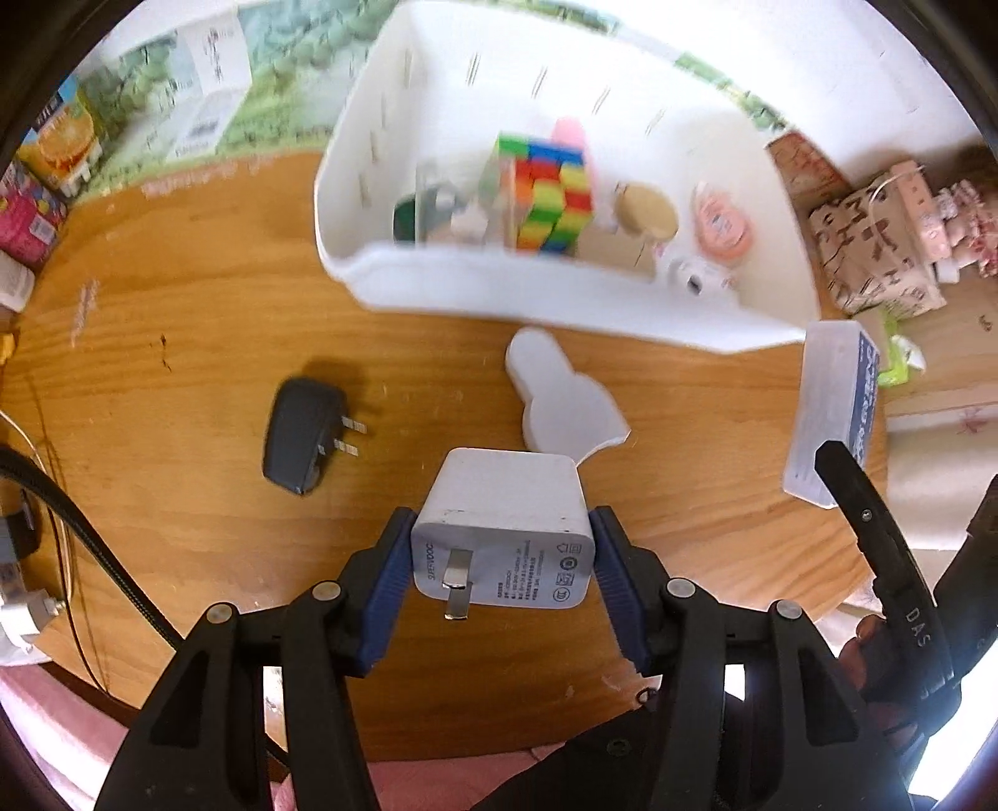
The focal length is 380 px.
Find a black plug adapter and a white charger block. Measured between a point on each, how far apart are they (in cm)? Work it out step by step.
Black plug adapter: pixel (306, 437), depth: about 17.4 cm
White charger block: pixel (506, 531), depth: about 9.3 cm
Gap in the image plane: about 10.0 cm
Depth gap = 17.4 - 9.3 = 8.1 cm
Straight-line distance = sqrt(gap in the image plane^2 + depth gap^2) = sqrt(10.0^2 + 8.1^2) = 12.9 cm
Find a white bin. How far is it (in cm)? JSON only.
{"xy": [562, 300], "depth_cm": 18.7}
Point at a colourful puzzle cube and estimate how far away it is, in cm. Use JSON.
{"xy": [552, 194], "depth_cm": 18.3}
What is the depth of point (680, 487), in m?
0.253
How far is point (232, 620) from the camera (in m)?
0.058
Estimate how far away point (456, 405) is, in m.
0.219
